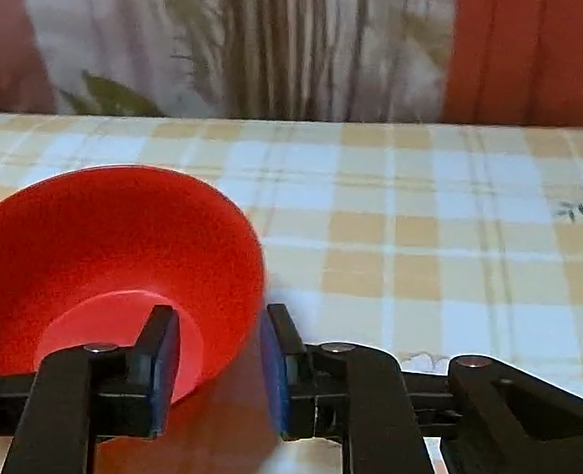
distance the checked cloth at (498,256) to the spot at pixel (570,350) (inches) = 2.3
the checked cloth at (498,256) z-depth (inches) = 10.8
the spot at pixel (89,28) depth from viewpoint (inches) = 16.0
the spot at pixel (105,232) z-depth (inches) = 9.7
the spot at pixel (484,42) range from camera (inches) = 13.9
